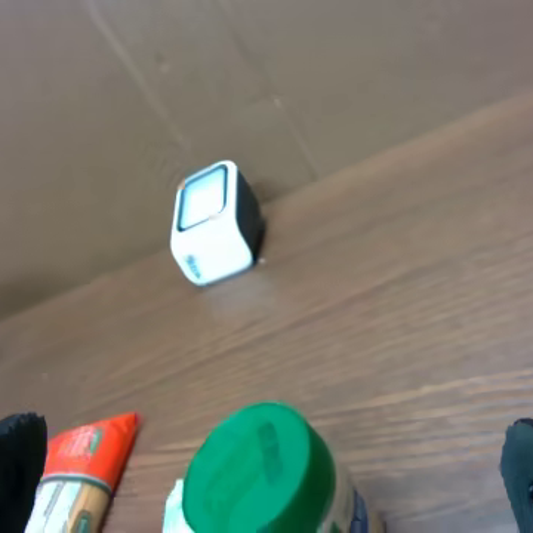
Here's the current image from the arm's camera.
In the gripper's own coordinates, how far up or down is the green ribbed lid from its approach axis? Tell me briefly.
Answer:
Just 3.6 in down.
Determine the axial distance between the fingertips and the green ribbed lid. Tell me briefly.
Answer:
The green ribbed lid: 3.0 in.
